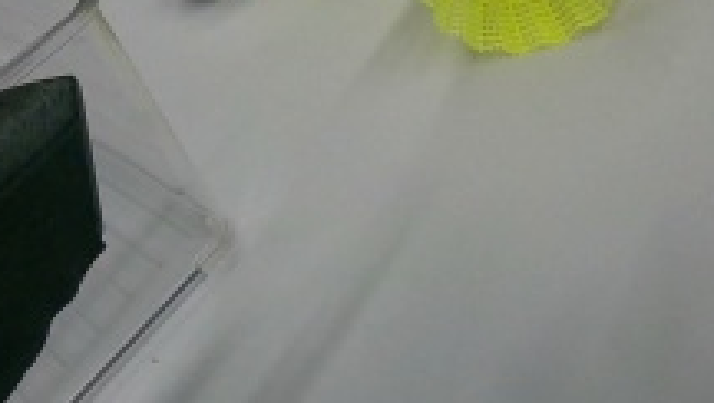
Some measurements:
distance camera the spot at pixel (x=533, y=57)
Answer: 204 millimetres.
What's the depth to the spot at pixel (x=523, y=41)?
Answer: 205 millimetres.
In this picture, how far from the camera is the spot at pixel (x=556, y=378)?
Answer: 147 millimetres.
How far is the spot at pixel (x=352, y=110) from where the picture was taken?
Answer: 209 millimetres.
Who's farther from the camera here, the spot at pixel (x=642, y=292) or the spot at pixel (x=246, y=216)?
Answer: The spot at pixel (x=246, y=216).
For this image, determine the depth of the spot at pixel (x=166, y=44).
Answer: 252 millimetres.
